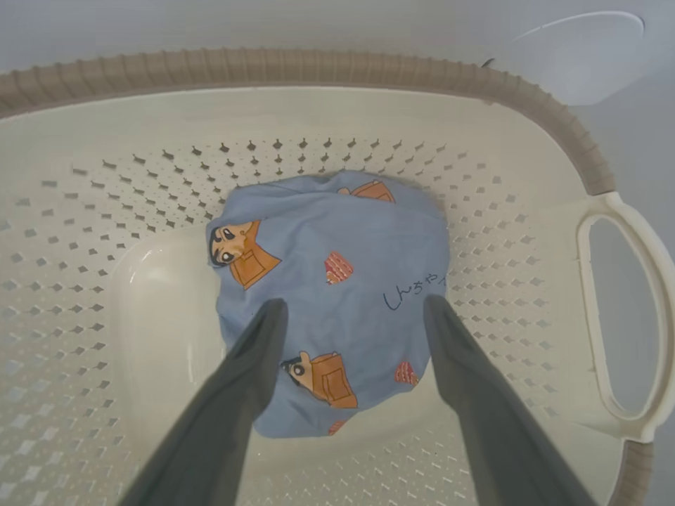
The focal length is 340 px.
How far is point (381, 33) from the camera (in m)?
0.16
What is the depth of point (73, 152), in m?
0.13
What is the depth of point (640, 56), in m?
0.22
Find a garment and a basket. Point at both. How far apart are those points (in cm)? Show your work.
Garment: at (329, 243), depth ≈ 20.0 cm
Basket: at (76, 183), depth ≈ 14.4 cm
Difference in the image plane ≈ 10.8 cm
Depth difference = 20.0 − 14.4 = 5.6 cm
Distance = √(difference in the image plane² + depth difference²) = √(10.8² + 5.6²) = 12.2 cm
